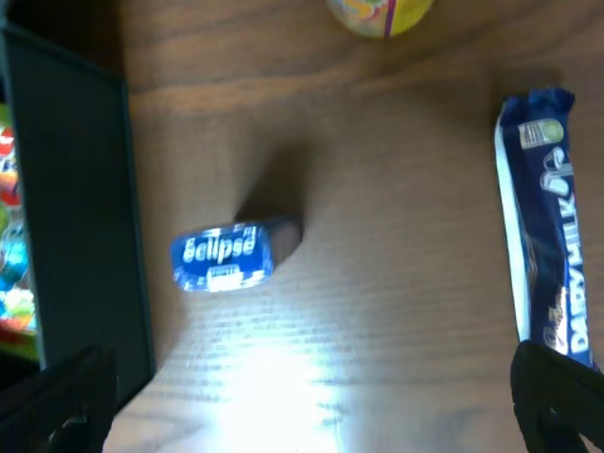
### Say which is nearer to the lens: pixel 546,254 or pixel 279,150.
pixel 546,254

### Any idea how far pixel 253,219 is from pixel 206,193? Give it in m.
0.031

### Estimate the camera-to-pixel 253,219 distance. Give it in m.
0.230

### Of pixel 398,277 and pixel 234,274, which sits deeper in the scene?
pixel 398,277

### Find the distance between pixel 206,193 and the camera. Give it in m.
0.233

